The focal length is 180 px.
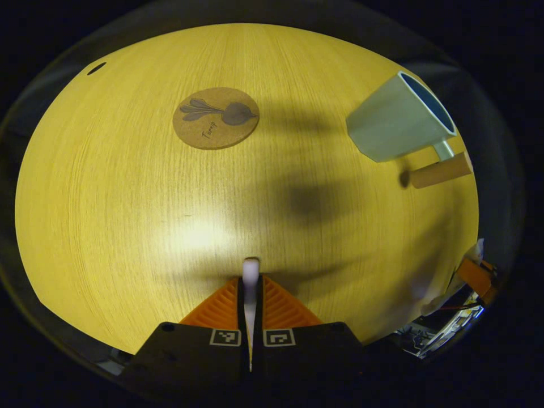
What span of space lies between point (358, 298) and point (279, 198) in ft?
0.499

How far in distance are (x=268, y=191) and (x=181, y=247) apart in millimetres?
90

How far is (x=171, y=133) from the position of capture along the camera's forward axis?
0.448 ft

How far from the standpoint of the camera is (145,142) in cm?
13.0

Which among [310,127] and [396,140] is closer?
[396,140]

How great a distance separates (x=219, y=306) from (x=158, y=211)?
0.319ft

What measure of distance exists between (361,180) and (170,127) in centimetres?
19.5

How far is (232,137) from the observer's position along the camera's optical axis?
145 mm

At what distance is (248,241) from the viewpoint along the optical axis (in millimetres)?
142

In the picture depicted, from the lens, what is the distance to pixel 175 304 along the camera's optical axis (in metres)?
0.122

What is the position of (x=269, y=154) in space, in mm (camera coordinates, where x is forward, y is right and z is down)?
(153, -2, -49)

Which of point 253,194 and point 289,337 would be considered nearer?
point 289,337

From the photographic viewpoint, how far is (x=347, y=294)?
0.155 metres

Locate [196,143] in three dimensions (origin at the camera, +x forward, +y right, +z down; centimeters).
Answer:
(13.8, -6.3, -6.0)

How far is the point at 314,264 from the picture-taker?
0.151m

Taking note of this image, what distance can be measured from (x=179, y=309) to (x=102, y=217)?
122mm

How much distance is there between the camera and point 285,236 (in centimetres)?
14.8

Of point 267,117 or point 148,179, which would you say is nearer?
point 148,179

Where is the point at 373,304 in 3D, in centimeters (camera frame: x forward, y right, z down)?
(16.1, 12.7, 13.3)

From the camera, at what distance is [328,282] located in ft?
0.499

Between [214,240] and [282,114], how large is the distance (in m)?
0.148
